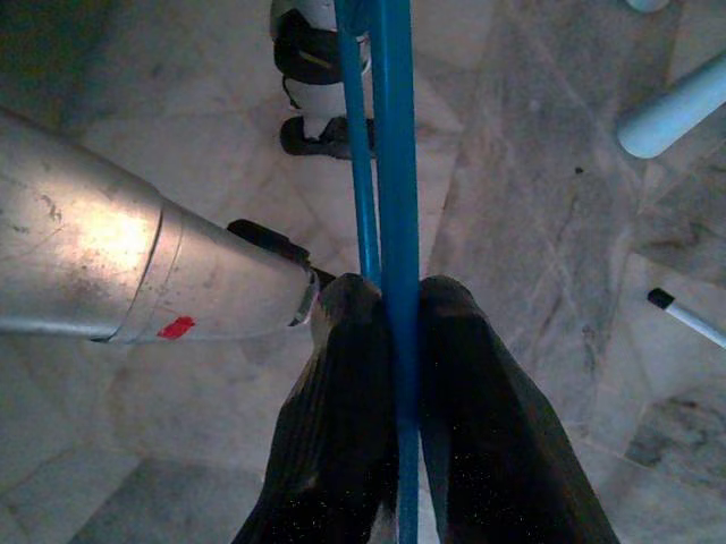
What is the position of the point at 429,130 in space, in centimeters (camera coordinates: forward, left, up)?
(77.6, -11.0, 23.2)

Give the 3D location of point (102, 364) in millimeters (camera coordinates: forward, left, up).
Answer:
(778, 448, -166)

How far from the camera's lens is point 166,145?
84.2 centimetres

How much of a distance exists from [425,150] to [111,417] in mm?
696

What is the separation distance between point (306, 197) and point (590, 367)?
534 mm

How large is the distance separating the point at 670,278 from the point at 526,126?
13.37 inches

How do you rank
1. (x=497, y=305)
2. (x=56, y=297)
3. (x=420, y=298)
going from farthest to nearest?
(x=497, y=305)
(x=56, y=297)
(x=420, y=298)

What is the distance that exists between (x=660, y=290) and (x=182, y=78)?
913 millimetres

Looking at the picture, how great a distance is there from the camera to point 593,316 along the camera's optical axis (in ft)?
2.401

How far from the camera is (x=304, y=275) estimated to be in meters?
0.394

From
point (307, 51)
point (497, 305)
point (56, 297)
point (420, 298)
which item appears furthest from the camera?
point (497, 305)

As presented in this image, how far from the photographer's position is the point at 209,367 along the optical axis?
2.492 feet

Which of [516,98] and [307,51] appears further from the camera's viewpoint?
[516,98]

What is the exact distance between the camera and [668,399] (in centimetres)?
71.3

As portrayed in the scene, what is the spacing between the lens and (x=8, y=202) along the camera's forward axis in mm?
157

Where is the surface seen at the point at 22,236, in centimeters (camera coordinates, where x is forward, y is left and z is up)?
(16.2, 12.2, 1.1)

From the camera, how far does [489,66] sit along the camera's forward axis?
78.8cm

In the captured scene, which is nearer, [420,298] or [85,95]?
[420,298]

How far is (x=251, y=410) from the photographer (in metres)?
0.747

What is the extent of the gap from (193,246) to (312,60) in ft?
0.815

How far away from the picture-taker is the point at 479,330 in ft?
0.236

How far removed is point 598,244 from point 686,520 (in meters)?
0.436
